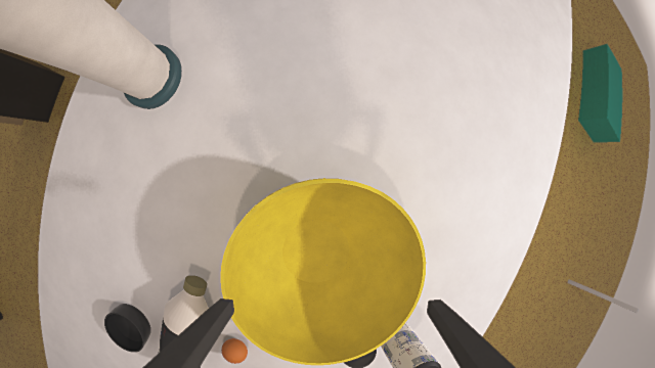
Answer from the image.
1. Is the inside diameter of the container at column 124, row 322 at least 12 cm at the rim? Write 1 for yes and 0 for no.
0
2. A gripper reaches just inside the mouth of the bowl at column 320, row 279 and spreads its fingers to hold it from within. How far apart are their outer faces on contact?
20 cm
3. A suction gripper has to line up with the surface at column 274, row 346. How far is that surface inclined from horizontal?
86°
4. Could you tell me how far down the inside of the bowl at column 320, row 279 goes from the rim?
10 cm
